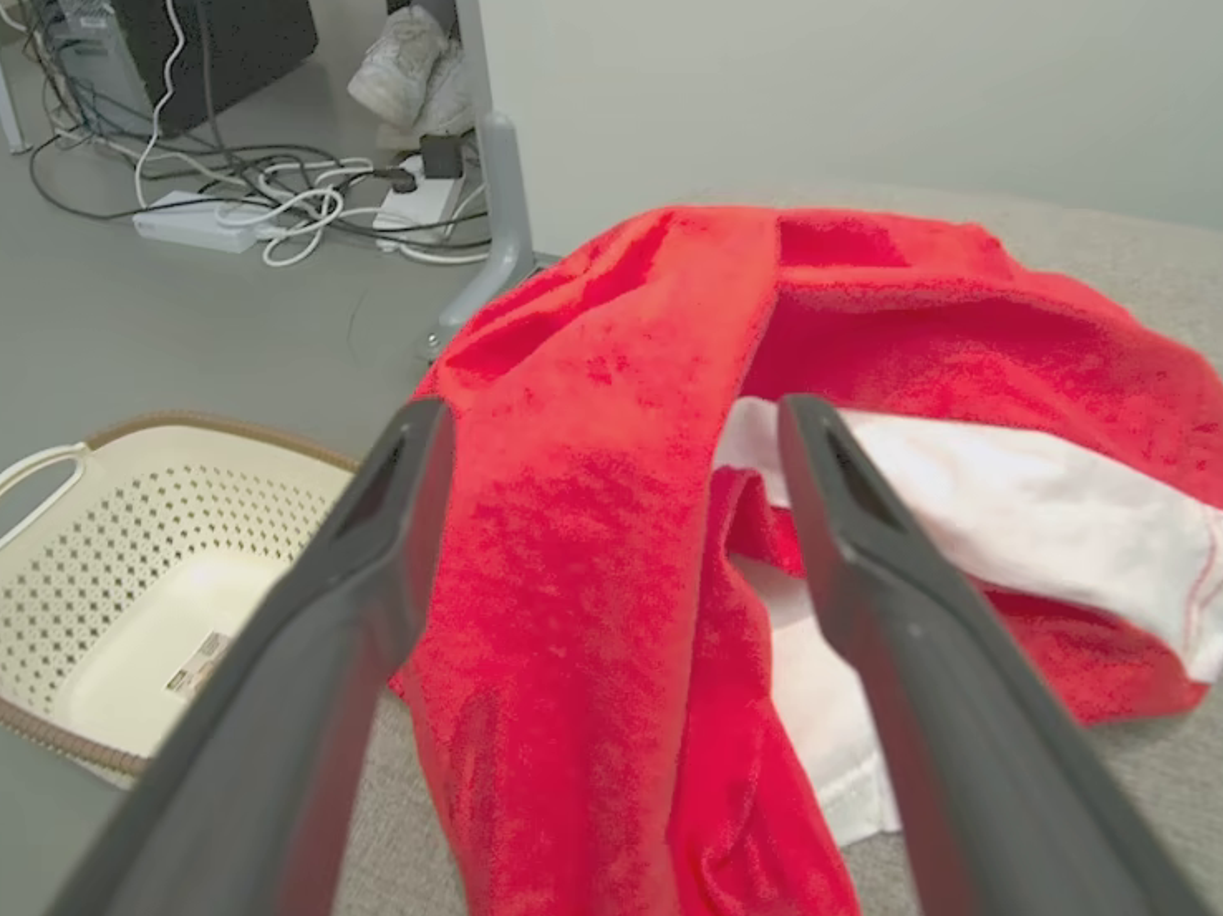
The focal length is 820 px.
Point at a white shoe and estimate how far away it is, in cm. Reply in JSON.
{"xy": [406, 52], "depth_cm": 119.7}
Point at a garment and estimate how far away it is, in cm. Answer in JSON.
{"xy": [605, 703], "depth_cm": 11.9}
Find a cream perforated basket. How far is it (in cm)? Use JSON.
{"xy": [75, 623], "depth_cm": 60.2}
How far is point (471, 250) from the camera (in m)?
1.125
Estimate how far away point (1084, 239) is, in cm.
37.6
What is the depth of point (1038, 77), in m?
0.647
